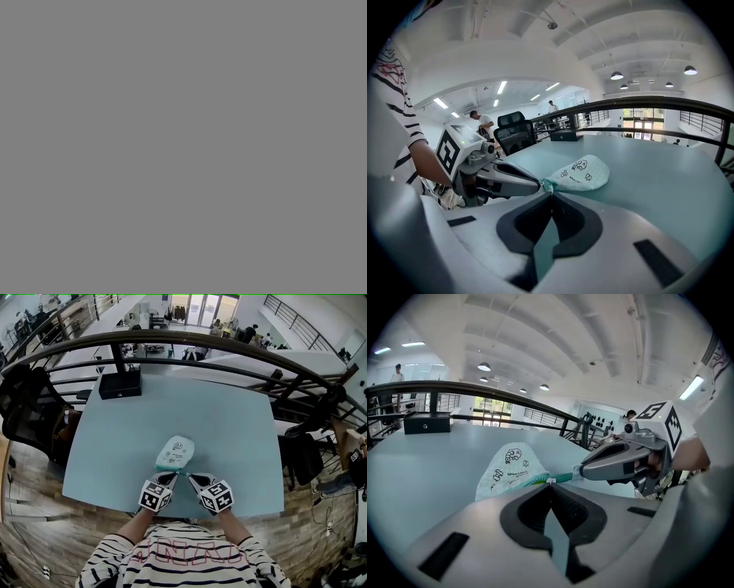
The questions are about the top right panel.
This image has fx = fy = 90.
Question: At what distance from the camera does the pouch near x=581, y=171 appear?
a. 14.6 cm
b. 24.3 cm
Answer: b.

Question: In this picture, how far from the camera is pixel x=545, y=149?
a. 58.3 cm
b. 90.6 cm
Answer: a.

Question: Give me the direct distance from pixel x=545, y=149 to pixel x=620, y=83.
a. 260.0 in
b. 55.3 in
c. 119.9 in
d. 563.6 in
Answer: a.

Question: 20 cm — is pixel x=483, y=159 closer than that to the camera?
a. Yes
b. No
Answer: a.

